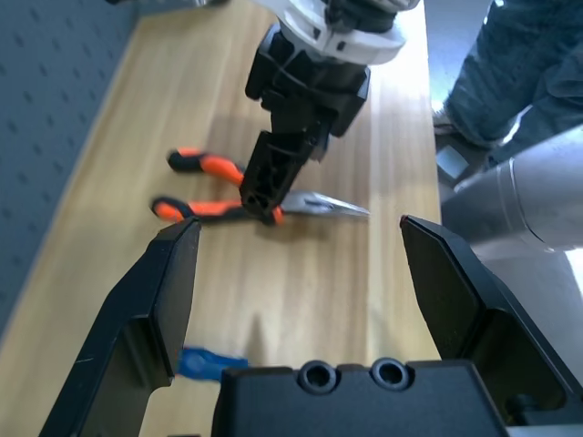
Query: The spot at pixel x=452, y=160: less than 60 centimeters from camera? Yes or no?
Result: no
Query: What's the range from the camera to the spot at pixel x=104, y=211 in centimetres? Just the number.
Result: 27.1
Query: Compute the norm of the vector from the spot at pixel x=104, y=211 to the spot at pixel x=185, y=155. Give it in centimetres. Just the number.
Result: 7.4
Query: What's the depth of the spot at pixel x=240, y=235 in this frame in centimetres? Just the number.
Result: 26.3
